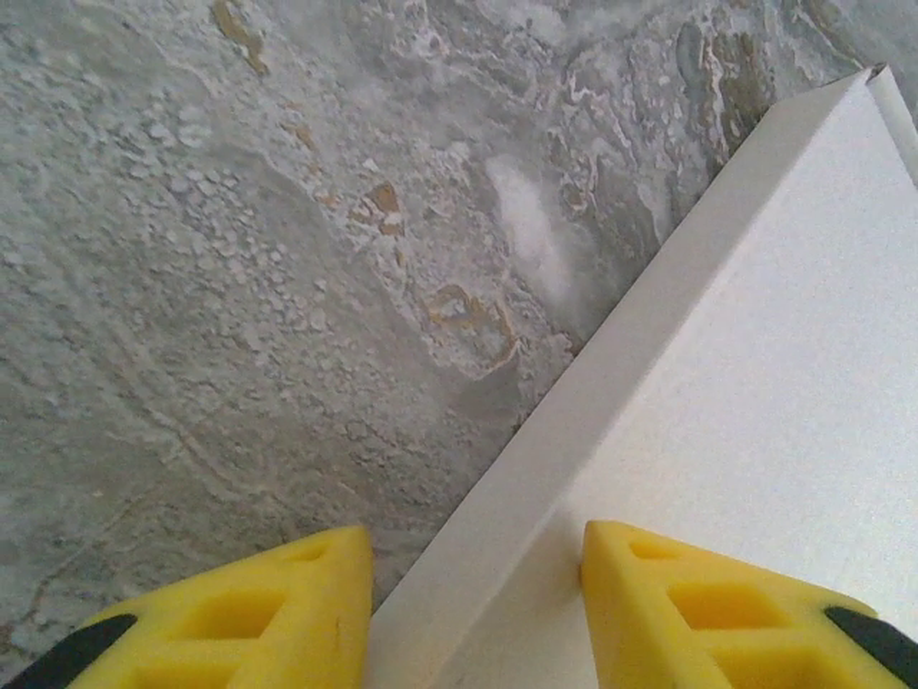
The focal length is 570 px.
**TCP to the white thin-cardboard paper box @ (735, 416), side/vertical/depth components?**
right by 2.1 inches, up by 0.4 inches and forward by 1.1 inches

